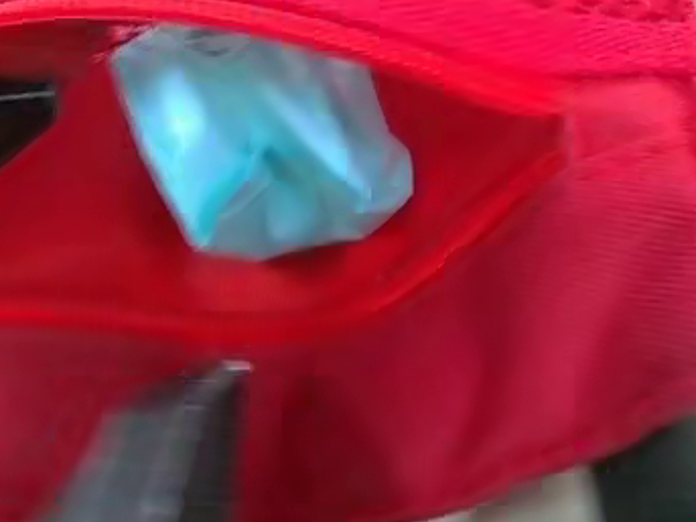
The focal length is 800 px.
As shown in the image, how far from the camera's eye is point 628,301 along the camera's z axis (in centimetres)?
8.0

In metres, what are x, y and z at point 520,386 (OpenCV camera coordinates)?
(0.019, 0.014, 0.087)

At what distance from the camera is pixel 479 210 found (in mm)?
106

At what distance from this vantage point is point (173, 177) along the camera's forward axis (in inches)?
4.51

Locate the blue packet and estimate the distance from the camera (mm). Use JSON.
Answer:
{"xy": [260, 139], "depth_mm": 117}

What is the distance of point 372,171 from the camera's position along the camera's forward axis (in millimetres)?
119

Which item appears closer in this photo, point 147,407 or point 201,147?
point 147,407

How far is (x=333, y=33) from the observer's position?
3.69 inches

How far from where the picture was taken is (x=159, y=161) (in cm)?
11.5

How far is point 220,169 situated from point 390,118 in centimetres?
2.6

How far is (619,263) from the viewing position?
3.28 inches

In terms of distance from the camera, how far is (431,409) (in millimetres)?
98

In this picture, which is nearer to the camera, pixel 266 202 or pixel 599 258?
pixel 599 258

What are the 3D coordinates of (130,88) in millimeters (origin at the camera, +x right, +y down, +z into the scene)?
(-31, -25, 115)

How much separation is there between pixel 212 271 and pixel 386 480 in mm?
47

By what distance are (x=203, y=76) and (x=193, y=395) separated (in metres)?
0.053

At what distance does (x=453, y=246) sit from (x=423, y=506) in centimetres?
3.5
